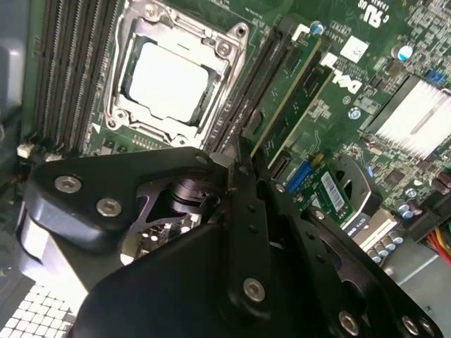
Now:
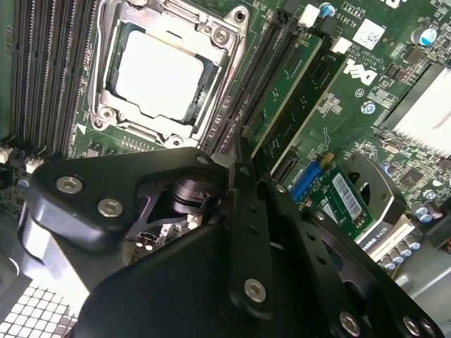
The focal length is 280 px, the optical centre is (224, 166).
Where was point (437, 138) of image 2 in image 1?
[416, 141]
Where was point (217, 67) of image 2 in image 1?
[220, 75]
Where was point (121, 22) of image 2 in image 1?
[136, 35]
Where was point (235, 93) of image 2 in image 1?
[236, 98]
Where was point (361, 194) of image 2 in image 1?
[345, 190]
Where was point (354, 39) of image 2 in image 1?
[341, 53]
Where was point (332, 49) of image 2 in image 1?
[321, 62]
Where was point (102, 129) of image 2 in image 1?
[115, 129]
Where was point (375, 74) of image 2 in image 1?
[360, 84]
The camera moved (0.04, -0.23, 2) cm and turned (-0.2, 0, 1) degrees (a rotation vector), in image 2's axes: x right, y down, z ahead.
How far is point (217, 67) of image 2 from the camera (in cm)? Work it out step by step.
Match in image 1: (220, 75)
Lens distortion: small
Corrected for the turn = (220, 75) rotated by (0.2, 0, -1) degrees = (218, 74)
Shift in y = 74 − 67 = 7 px, too small to triangulate
Estimated depth ≈ 15.5 cm
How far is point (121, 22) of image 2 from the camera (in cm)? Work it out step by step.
Match in image 1: (136, 35)
Lens distortion: small
Corrected for the turn = (136, 35) rotated by (0.2, 0, -1) degrees = (134, 35)
Shift in x = 134 − 121 = 13 px
Pixels from centre = 134 − 224 = -90 px
Depth = (focal length × move right − pixels from centre × move ahead) / shift = (280 × 0.04 − (-90) × 2) / 13 = (11.2 − (-180)) / 13 = 191.2 / 13 = 14.7 cm
